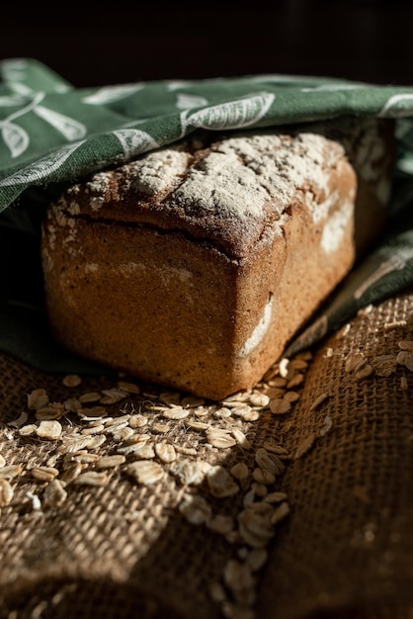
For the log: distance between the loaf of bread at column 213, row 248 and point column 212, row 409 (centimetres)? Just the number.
7.7

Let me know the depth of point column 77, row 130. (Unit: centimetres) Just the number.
54.5

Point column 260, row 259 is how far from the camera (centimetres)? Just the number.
47.2

